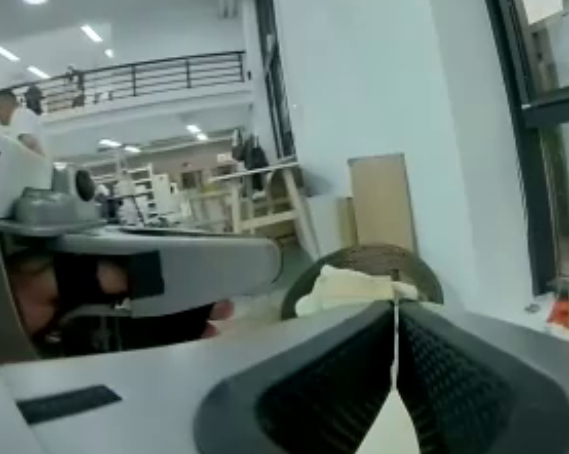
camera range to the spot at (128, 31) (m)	5.83
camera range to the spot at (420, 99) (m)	0.85
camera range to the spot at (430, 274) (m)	0.97
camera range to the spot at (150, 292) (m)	0.14
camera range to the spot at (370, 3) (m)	0.98
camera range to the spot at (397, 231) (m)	1.28
